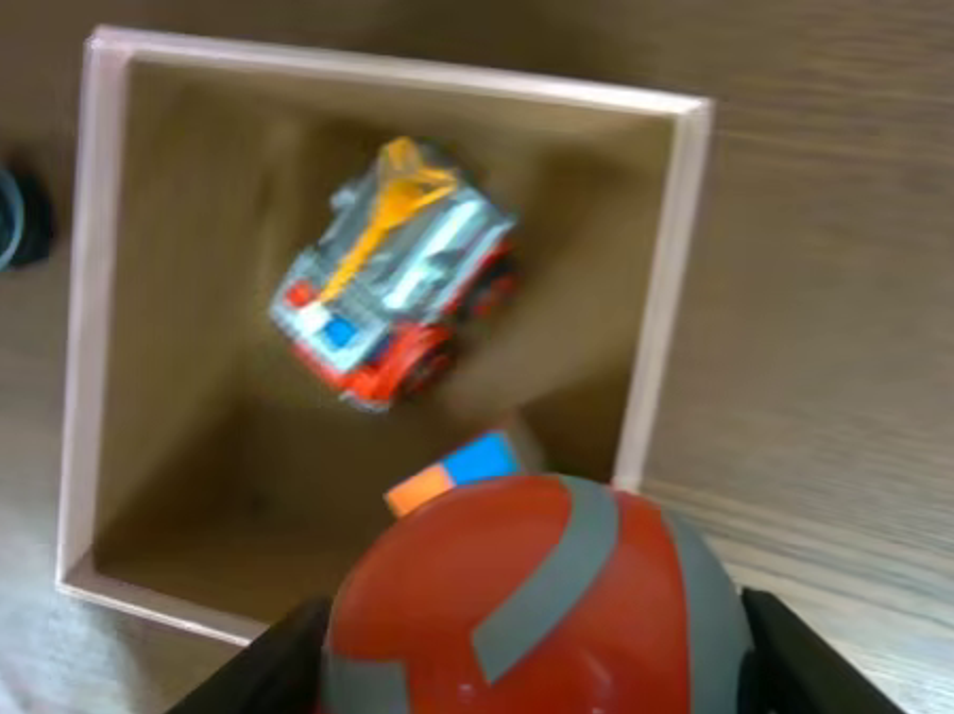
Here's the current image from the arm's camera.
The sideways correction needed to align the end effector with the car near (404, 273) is 0.04 meters to the left.
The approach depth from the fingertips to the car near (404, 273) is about 0.16 meters.
